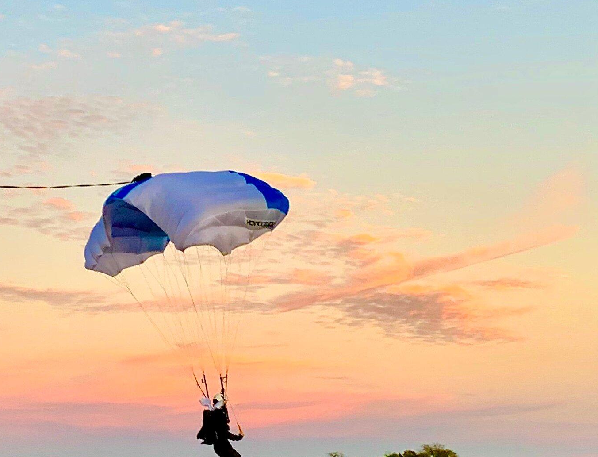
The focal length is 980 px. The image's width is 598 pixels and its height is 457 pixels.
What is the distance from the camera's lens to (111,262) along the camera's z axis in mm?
21612

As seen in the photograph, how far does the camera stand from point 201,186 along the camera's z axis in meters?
17.9

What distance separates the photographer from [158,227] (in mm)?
19993

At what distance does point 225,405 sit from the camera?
1963cm

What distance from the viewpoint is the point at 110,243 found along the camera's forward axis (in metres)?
21.2

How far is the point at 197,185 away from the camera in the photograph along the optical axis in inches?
709

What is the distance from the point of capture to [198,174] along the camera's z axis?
1883 centimetres

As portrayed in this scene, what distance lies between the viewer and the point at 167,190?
17.9 metres
